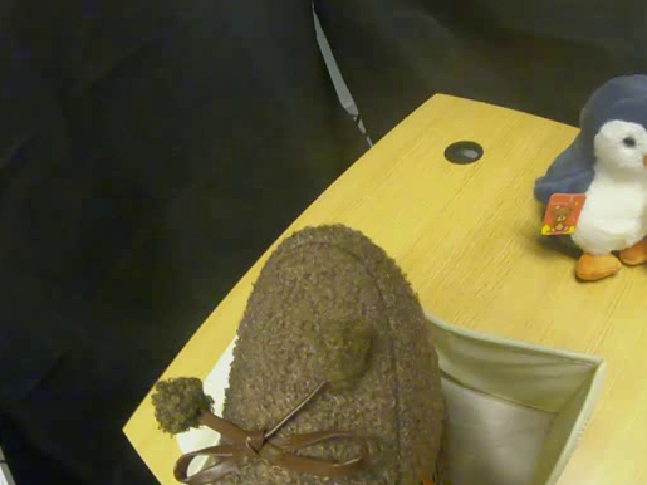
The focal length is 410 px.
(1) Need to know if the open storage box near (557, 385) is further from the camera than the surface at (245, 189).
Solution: no
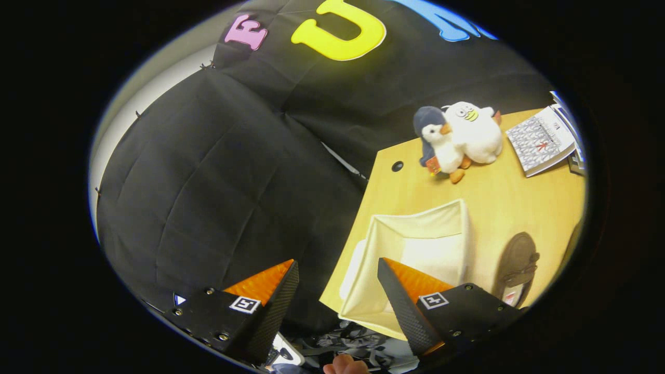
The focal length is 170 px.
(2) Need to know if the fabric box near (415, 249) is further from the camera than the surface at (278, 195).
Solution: no
